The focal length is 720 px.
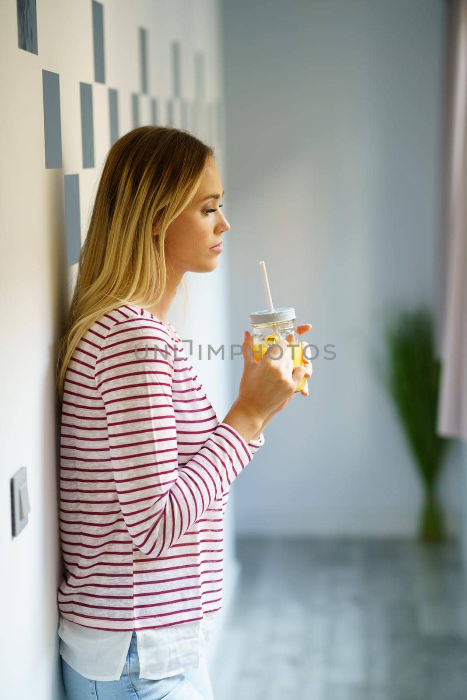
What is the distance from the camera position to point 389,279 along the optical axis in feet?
11.2

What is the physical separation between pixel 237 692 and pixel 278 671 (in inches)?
7.3

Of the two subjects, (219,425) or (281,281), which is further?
(281,281)

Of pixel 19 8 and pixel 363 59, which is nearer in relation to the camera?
pixel 19 8

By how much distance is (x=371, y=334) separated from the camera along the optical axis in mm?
3443

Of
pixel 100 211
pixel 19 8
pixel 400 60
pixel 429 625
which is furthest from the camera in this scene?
pixel 400 60

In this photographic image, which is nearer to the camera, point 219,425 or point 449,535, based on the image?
point 219,425

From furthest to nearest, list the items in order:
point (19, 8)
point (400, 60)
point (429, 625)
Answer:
point (400, 60) → point (429, 625) → point (19, 8)

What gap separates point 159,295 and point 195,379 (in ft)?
0.47

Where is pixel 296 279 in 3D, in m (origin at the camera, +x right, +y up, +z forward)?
(0.31, 0.34, 3.47)

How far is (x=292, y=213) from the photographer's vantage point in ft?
11.3

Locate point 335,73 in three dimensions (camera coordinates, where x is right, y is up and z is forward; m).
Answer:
(0.47, 1.27, 3.31)

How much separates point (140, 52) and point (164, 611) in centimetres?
134

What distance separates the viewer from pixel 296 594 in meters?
3.08

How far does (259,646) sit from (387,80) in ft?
8.18

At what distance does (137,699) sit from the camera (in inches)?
40.4

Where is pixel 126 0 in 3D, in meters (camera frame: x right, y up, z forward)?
(-0.24, 0.79, 1.63)

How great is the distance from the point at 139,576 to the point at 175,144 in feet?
2.13

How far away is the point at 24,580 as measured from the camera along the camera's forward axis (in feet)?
3.13

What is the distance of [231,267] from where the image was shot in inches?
138

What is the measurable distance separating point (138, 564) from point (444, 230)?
2649 mm

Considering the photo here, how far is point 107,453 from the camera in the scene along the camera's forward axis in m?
1.00

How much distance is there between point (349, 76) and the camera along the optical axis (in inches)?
130
